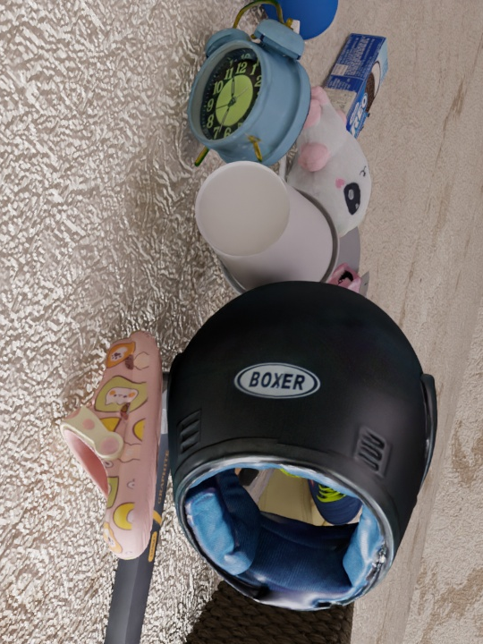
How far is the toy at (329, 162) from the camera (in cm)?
97.7
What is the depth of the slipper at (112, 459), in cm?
67.8
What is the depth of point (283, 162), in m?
0.889
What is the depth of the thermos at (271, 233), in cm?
79.5
